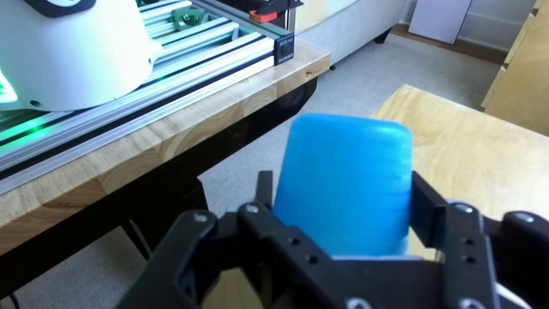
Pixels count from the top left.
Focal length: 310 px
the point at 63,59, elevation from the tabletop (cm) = 5.7
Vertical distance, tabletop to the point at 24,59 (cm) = 6.0
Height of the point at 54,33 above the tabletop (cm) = 8.0
